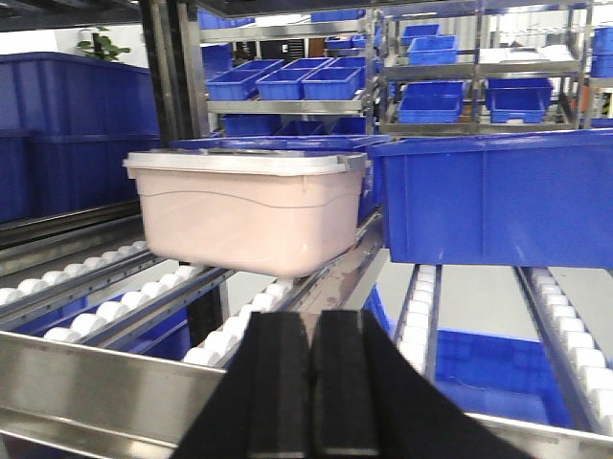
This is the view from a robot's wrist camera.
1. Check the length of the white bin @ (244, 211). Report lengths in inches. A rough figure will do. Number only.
12
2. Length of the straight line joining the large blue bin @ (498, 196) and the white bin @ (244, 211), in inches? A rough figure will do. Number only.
13
